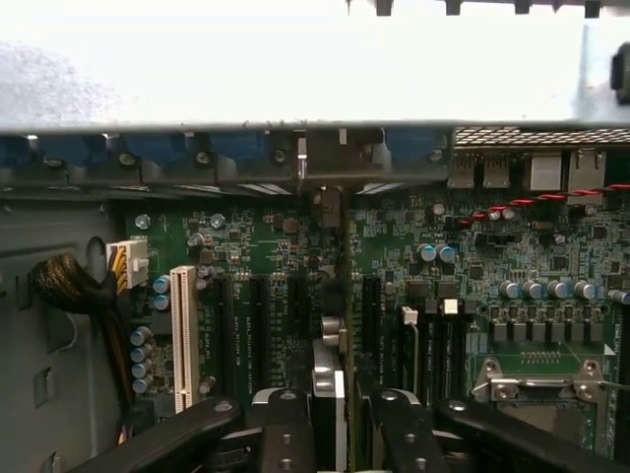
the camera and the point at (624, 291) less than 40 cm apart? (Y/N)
Y
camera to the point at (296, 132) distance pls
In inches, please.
4 in
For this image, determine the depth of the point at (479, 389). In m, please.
0.22 m
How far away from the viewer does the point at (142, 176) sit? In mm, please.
105 mm
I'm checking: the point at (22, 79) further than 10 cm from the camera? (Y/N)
N
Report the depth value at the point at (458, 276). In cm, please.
21 cm
